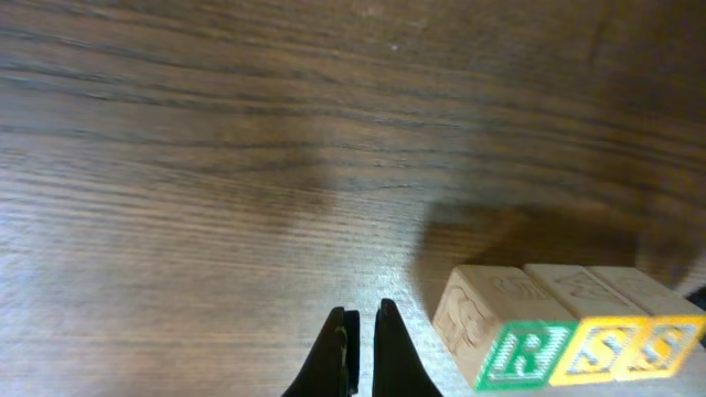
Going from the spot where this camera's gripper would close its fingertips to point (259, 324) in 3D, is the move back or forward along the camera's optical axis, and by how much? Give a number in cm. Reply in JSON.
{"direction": "forward", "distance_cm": 2.7}

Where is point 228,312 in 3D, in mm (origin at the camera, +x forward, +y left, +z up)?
(118, 41, -37)

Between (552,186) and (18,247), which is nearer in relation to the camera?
(18,247)

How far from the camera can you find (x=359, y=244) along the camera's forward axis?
0.389 ft

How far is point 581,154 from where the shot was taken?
0.125 metres

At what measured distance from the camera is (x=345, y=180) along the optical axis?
0.108 m

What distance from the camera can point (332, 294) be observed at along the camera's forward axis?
125 millimetres

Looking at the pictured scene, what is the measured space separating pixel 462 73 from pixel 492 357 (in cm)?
8.7

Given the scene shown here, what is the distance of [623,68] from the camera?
0.379ft

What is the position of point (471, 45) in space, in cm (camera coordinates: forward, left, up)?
(10.1, -3.4, 4.4)

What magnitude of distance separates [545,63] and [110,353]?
0.164 meters

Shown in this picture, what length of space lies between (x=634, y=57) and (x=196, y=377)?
18.3 cm

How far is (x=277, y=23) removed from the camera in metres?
0.088

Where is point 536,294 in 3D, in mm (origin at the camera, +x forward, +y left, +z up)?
(122, -63, -33)

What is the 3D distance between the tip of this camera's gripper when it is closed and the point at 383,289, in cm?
3.6

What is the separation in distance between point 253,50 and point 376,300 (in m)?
0.091

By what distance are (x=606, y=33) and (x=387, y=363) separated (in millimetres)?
116

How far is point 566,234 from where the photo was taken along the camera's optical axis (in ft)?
0.456

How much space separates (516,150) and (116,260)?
0.420 ft

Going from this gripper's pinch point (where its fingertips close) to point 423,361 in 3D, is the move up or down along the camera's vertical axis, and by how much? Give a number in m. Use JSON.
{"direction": "down", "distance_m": 0.034}

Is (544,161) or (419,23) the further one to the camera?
(544,161)

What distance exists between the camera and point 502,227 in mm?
130

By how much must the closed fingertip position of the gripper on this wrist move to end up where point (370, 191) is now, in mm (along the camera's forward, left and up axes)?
(17, -6, 36)

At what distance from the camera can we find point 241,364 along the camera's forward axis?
12.8cm
